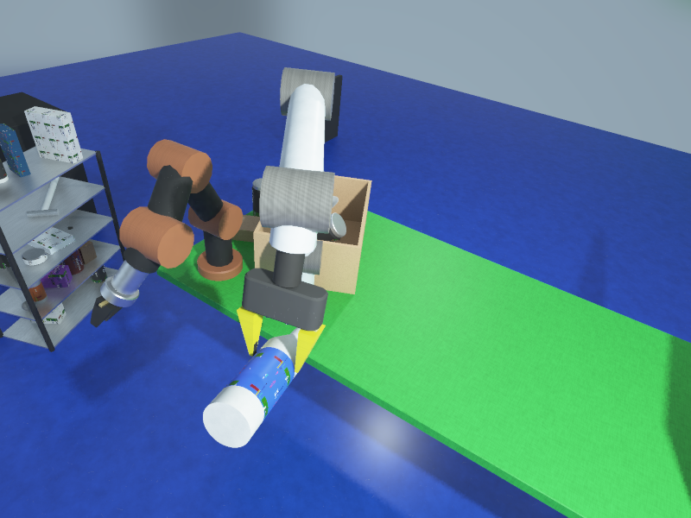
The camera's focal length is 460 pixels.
How far is the bottle near (x=252, y=392) from me, looking through this camera? No need to be exact. Tell me briefly.
Answer: 66 cm, roughly.
How far away from the viewer does the surface at (x=263, y=230) sit? No need to be exact. Tell me briefly.
Answer: 133 cm from the camera.
What's the z-distance of the surface at (x=108, y=304) from the camera? No need to be exact. Tell me briefly.
Answer: Looks like 99 cm.
How far back from the lens is the surface at (x=244, y=503)? No need to be exact. Answer in a sentence.
Answer: It's about 158 cm away.
The surface at (x=180, y=181) closer than 200 cm to the lens? True or false?
Answer: true
Depth of the surface at (x=246, y=473) from the viewer? No need to be exact. Answer in a sentence.
Answer: It's roughly 166 cm from the lens.
